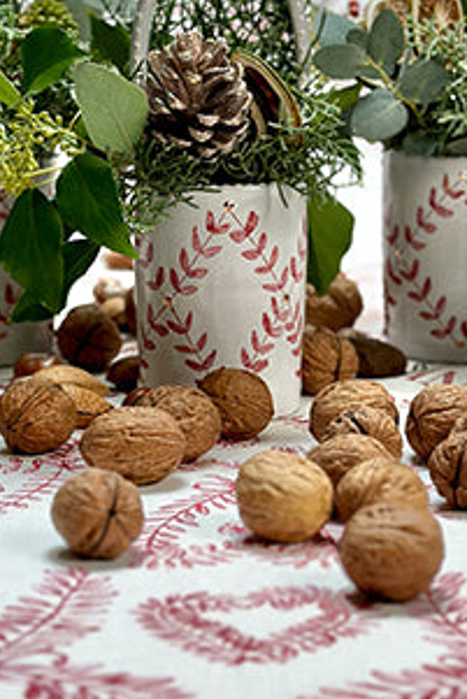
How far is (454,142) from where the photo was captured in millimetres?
1344

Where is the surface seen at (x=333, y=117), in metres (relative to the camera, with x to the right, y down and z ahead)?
(0.07, -0.17, 1.20)

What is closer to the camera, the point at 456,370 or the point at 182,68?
the point at 182,68

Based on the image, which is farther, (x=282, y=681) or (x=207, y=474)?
(x=207, y=474)

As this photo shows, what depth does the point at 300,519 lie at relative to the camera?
961 mm

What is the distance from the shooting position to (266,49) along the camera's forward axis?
4.08 feet

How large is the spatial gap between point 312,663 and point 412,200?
64cm

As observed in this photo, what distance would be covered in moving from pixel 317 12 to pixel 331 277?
223 millimetres

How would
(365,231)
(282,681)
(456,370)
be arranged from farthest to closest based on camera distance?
(365,231) → (456,370) → (282,681)

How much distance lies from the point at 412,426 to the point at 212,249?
7.9 inches

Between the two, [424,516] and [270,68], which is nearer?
[424,516]

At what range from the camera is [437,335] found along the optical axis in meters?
1.40

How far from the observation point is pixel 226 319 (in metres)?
1.22

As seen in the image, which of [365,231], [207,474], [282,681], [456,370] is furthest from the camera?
[365,231]

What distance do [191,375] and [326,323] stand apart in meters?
0.25

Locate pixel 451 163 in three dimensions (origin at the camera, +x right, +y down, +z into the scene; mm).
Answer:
(182, -154, 1349)

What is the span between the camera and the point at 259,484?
3.17 feet

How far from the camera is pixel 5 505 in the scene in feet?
3.39

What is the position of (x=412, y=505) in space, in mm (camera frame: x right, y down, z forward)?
(104, 90, 966)

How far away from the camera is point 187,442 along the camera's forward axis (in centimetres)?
111

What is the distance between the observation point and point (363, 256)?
186 centimetres

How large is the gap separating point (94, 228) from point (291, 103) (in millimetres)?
177

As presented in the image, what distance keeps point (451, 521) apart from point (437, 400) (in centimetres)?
13
